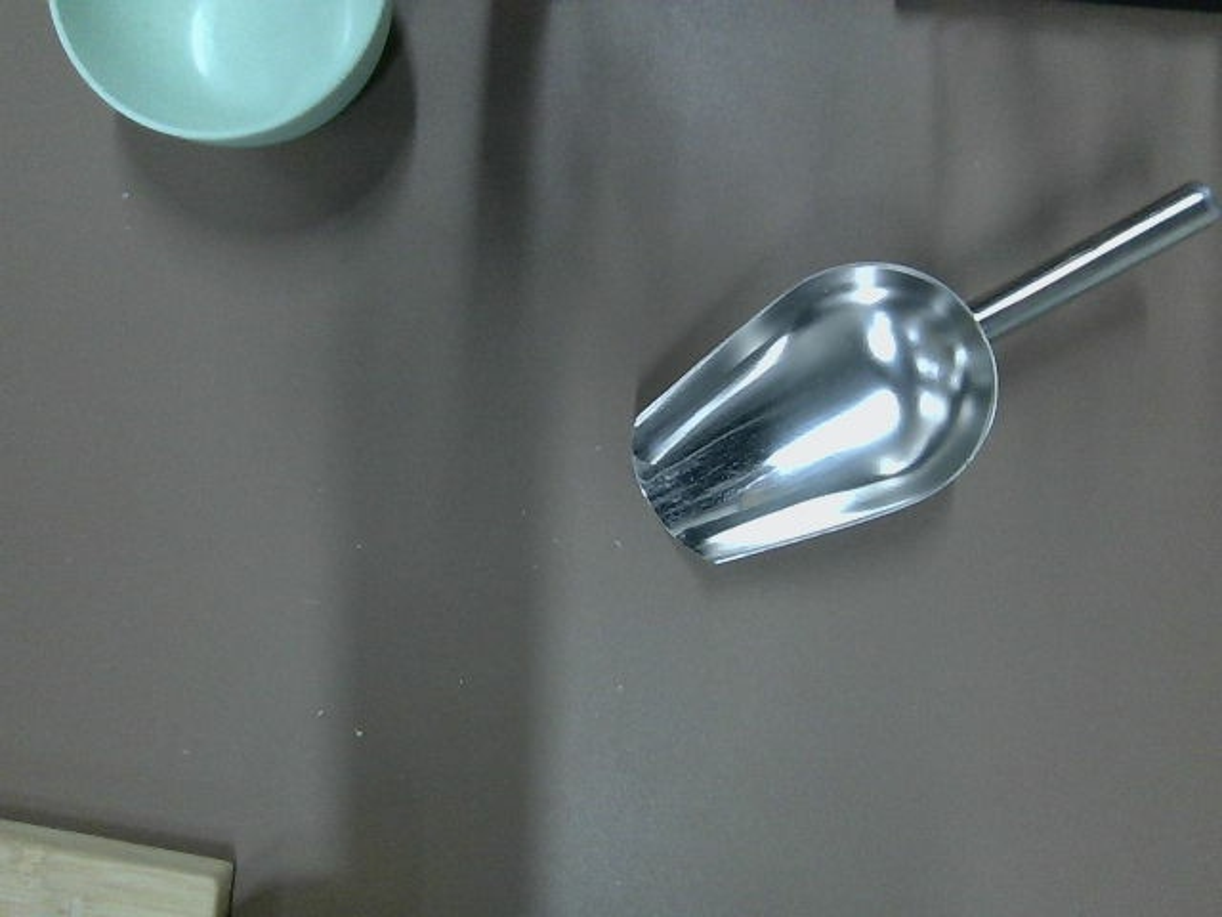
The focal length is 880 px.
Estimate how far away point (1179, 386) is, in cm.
37.3
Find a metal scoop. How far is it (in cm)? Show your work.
Location: (846, 402)
Opposite edges: (901, 265), (968, 465)
Apparent size = √((968 − 901)² + (465 − 265)²) = 211 px
True size ≈ 8.0 cm
Distance = focal length × true size ÷ apparent size = 880 × 8.0 ÷ 211 = 33.4 cm
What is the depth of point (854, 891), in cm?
38.4
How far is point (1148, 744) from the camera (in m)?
0.38
